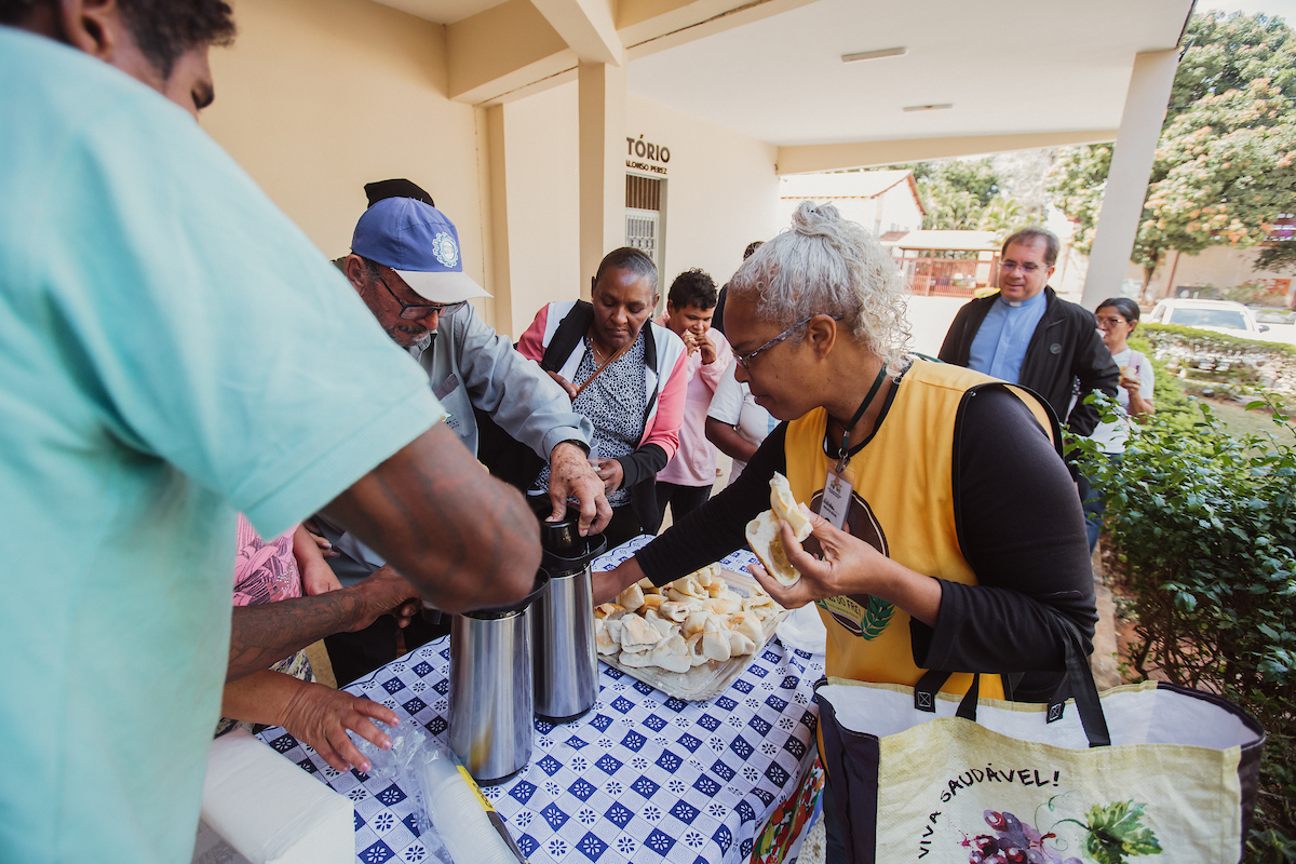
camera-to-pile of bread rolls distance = 1154mm
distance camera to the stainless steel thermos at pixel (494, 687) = 819mm
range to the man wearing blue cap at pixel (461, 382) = 1404mm
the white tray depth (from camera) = 1048mm
